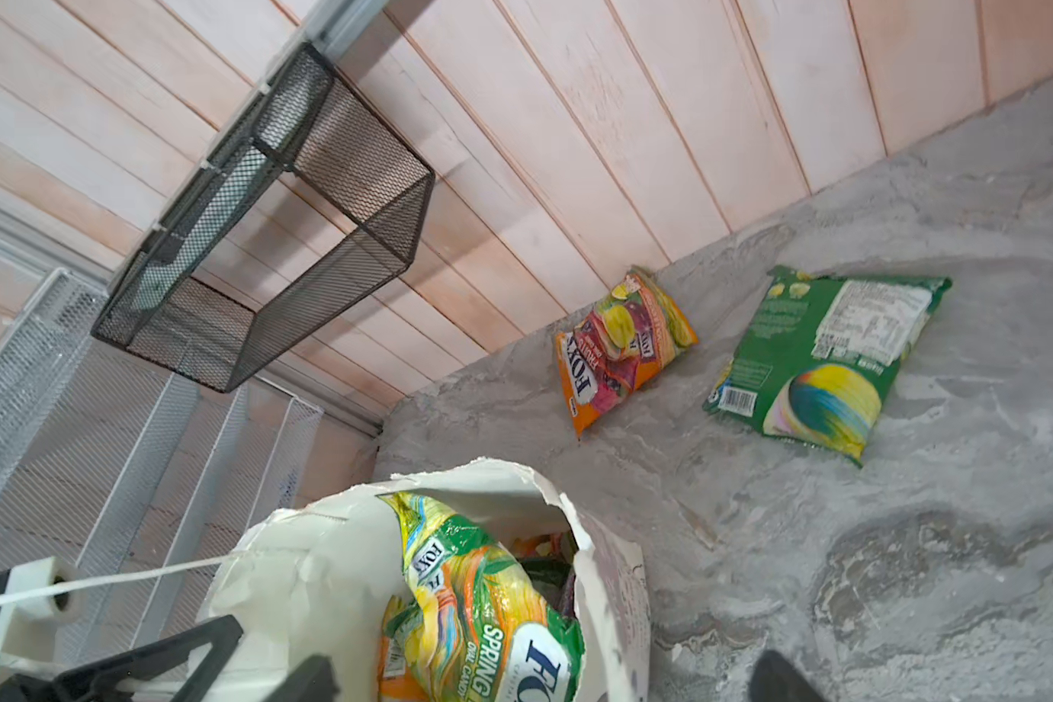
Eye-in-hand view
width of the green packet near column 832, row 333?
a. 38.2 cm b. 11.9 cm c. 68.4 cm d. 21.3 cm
b

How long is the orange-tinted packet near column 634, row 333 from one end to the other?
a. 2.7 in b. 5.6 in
b

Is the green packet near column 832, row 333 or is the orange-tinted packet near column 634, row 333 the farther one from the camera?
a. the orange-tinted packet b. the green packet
a

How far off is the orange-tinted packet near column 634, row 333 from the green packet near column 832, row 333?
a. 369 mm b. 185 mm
b

